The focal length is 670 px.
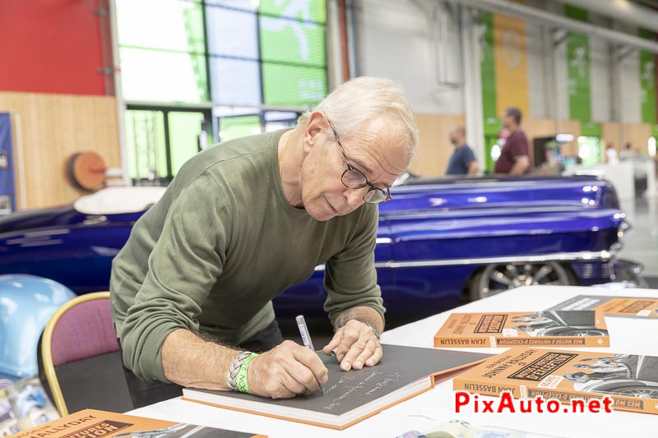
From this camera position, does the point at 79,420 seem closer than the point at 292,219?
Yes

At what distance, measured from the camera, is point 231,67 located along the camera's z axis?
11367 millimetres

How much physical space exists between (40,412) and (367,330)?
2.91ft

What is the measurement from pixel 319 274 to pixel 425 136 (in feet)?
36.2

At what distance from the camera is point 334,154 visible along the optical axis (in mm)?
1409

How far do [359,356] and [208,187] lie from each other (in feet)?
1.58

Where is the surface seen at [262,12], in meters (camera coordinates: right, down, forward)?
(-1.16, -3.62, 11.81)

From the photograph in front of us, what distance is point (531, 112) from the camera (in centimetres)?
1861

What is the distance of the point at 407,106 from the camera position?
4.63ft

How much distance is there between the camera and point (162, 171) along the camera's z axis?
10180 millimetres

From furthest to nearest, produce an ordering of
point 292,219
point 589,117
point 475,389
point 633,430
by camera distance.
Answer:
point 589,117, point 292,219, point 475,389, point 633,430

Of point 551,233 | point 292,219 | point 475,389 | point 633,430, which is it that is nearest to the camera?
point 633,430

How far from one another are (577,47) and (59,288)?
20357 mm

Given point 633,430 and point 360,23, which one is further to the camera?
point 360,23

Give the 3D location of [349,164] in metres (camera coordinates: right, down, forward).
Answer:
(0.04, -0.11, 1.39)

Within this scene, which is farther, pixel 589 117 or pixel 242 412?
pixel 589 117

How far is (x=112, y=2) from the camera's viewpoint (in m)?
9.39

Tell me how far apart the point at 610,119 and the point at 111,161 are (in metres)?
18.0

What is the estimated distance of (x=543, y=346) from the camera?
4.49ft

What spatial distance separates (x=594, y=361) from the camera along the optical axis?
3.84ft

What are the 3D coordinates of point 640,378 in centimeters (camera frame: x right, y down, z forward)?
(49, 25, 106)

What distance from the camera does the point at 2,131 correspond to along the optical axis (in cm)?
829

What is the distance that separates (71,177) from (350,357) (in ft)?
27.4
